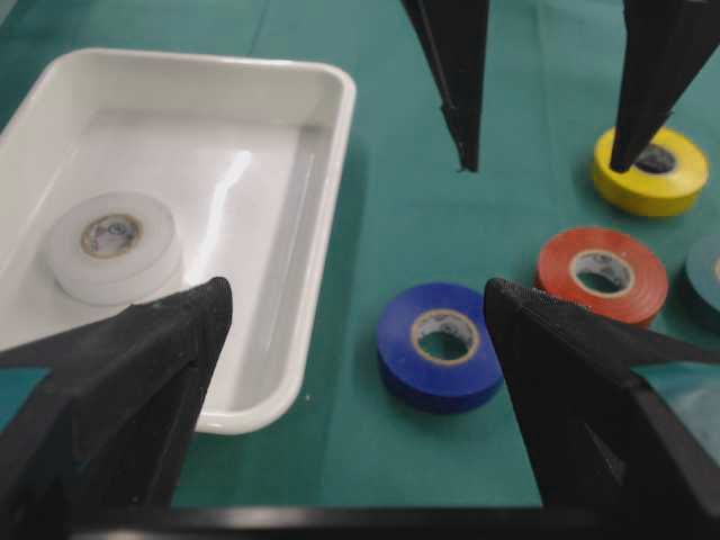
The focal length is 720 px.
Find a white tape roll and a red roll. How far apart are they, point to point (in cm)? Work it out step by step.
White tape roll: pixel (114, 250), depth ≈ 43.0 cm
Red roll: pixel (633, 275), depth ≈ 41.9 cm
Gap across the image ≈ 30.9 cm
Depth gap = 43.0 − 41.9 = 1.1 cm
Distance = √(gap across the image² + depth gap²) = √(30.9² + 1.1²) = 30.9 cm
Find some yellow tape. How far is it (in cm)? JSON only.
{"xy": [638, 191], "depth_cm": 46.5}
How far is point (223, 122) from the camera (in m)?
0.537
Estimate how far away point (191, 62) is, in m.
0.520
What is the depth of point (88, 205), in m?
0.451
